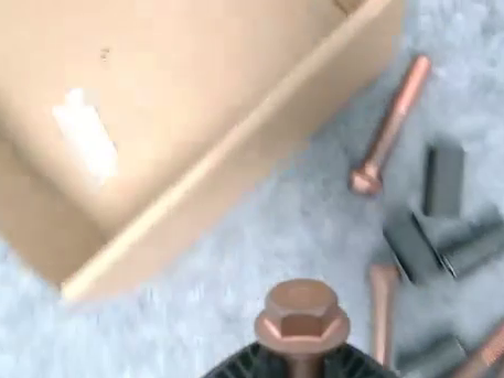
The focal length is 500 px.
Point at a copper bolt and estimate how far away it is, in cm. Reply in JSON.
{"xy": [365, 181], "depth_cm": 22.3}
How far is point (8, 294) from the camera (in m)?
0.245
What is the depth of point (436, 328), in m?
0.246
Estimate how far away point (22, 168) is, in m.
0.225
